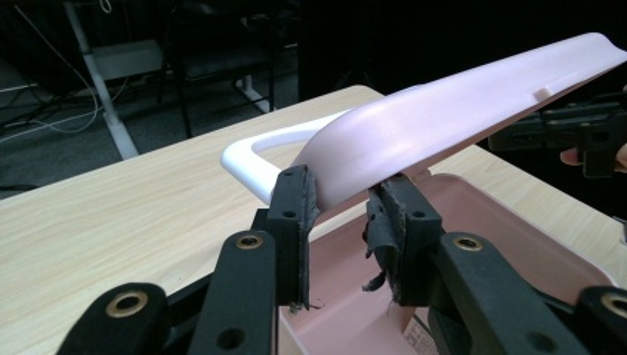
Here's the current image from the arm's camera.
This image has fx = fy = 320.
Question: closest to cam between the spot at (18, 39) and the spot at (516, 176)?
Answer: The spot at (516, 176).

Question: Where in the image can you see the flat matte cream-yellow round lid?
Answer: Can't see any flat matte cream-yellow round lid.

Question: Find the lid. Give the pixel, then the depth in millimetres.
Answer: (459, 110), 113 millimeters

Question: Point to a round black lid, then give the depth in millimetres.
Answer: Not in frame.

